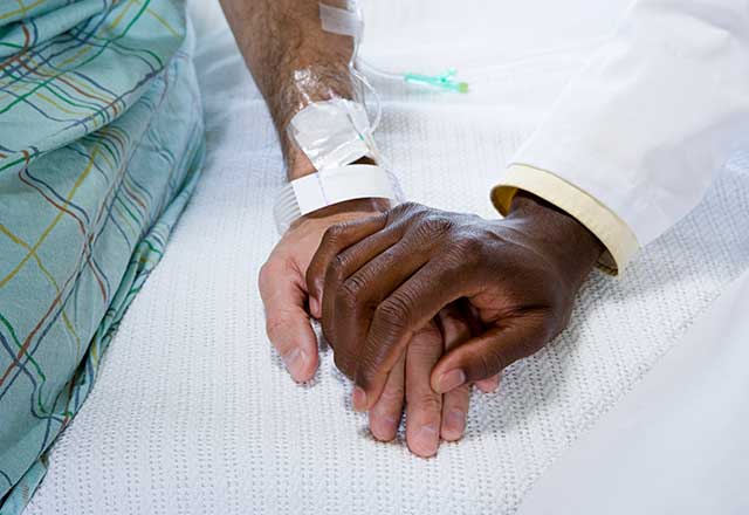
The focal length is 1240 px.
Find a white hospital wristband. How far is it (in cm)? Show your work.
Position in the image: (332, 191)
Opposite edges: (274, 206), (393, 176)
Size in pixels = √((393 - 274)² + (206 - 176)²) = 123 px
Real size ≈ 7.0 cm
Depth = focal length · real size / size in pixels = 1240 · 7.0 / 123 = 70.6 cm
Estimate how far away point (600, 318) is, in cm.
64.5
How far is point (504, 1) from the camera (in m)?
0.894
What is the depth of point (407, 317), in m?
0.582
